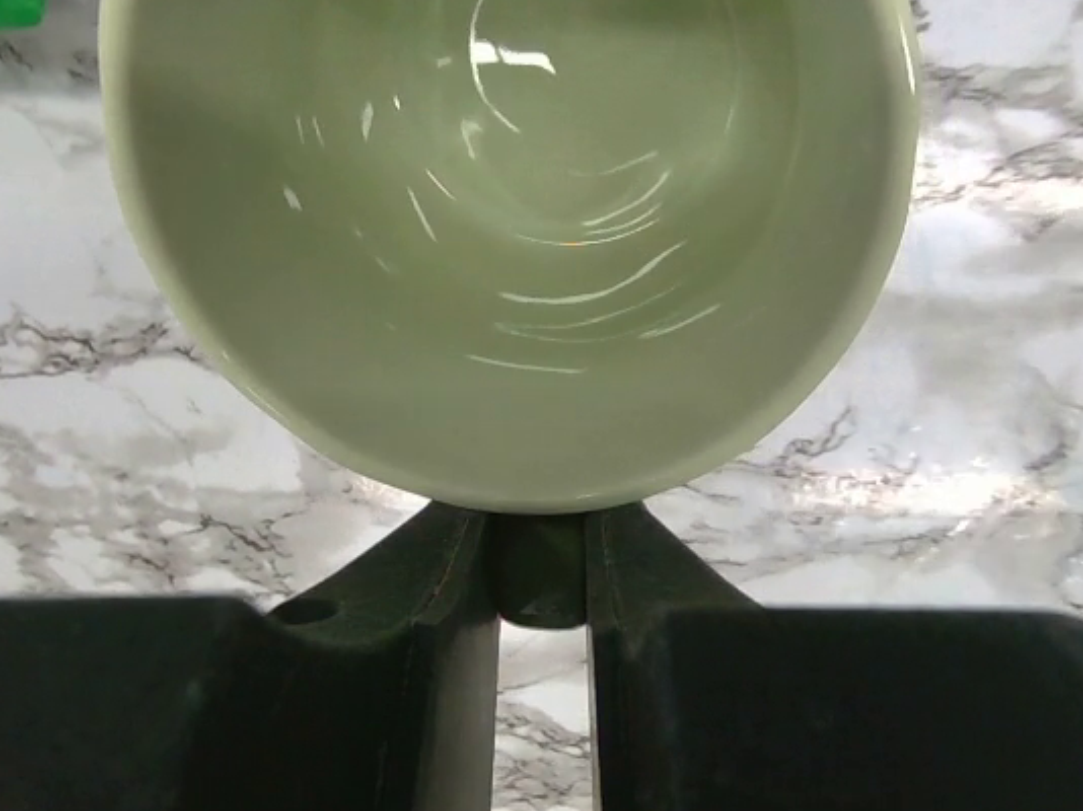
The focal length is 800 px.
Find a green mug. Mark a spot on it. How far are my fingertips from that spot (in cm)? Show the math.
Where the fingertips would meet: pixel (547, 464), depth ≈ 14.9 cm
Green mug: pixel (516, 167), depth ≈ 16.4 cm
Ahead = object depth − fingertip depth = 16.4 − 14.9 = 1.5 cm
Right of the fingertips ≈ -0.7 cm
Down from the fingertips ≈ -5.9 cm
Straight-line distance = √(ahead² + right² + down²) = √(1.5² + (-0.7)² + (-5.9)²) = 6.1 cm
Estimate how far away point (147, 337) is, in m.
0.293
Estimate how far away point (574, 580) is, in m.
0.115
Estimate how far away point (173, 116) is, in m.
0.093
